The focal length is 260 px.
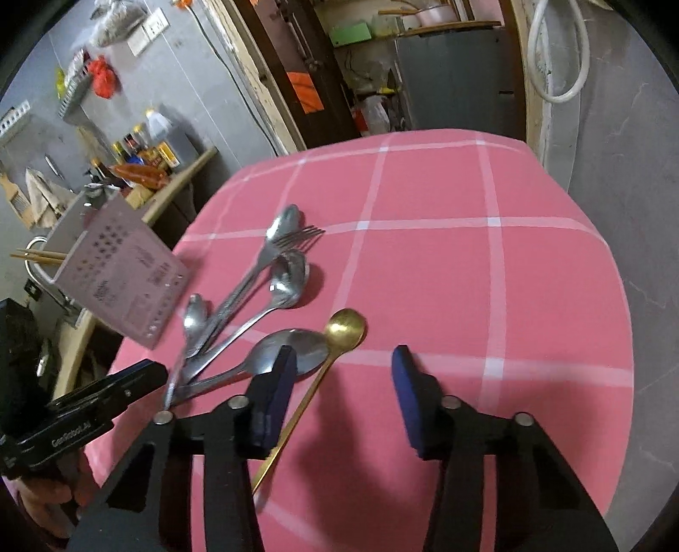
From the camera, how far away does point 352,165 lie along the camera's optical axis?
9.82 inches

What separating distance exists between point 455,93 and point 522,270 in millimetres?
956

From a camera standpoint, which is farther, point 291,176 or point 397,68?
point 397,68

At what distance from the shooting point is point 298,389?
0.145 meters

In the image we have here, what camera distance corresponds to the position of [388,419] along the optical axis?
11.4cm

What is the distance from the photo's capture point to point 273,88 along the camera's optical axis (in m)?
0.541

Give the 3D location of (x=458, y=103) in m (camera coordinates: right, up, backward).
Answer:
(0.439, 0.686, -0.728)

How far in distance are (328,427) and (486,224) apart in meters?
0.162

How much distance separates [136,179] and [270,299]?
2.421ft

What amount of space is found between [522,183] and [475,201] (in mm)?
49

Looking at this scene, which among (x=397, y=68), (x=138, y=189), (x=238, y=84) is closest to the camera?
(x=238, y=84)

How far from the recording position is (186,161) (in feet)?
2.054

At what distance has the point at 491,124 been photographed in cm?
75.8

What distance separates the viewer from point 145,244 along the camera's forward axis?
20.8cm

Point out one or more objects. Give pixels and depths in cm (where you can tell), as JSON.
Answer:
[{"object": "white hose", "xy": [560, 51]}, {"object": "gold spoon", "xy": [339, 339], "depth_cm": 14.7}, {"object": "pink checked tablecloth", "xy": [445, 271], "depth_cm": 15.2}, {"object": "fork", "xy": [297, 235], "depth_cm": 22.2}]

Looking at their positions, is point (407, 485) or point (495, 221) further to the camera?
point (495, 221)

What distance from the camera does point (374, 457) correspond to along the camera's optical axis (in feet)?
0.344

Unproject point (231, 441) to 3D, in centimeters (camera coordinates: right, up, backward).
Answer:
(-3.1, -4.3, -6.0)
